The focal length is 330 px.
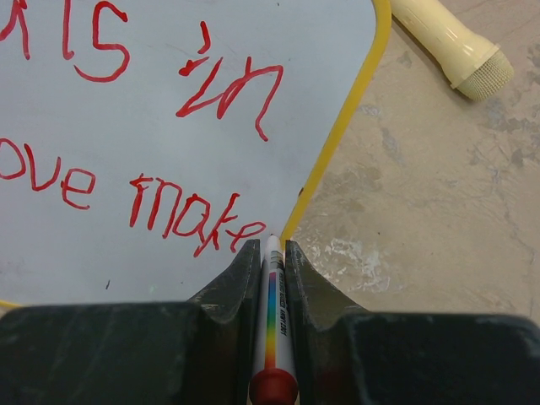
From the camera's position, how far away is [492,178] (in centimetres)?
33.3

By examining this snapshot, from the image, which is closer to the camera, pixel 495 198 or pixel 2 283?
pixel 2 283

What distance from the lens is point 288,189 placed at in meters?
0.18

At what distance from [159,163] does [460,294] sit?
29.6cm

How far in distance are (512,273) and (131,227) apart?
1.144 ft

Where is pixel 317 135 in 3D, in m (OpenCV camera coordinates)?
(0.020, -0.035, 0.159)

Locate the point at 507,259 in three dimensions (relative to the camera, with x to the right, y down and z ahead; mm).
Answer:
(229, 51, 325)

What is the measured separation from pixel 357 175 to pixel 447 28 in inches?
6.38

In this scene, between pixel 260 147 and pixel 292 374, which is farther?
pixel 260 147

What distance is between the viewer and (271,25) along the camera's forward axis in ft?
0.43

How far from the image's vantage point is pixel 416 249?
0.31 meters

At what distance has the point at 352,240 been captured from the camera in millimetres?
307

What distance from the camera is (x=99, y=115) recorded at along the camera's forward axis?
6.15 inches

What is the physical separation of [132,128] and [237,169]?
0.178ft

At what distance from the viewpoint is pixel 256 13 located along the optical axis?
0.13 metres

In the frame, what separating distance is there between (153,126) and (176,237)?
0.07 meters

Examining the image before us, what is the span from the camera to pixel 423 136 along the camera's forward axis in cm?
32.9

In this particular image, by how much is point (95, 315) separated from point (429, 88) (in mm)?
374

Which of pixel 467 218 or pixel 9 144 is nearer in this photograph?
pixel 9 144

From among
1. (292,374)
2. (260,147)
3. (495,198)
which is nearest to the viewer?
(292,374)

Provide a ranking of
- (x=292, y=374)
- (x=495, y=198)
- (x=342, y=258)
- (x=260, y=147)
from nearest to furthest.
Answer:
(x=292, y=374) < (x=260, y=147) < (x=342, y=258) < (x=495, y=198)

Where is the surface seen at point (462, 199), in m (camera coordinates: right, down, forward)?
(0.185, -0.008, 0.326)

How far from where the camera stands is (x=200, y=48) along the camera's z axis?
5.44 inches
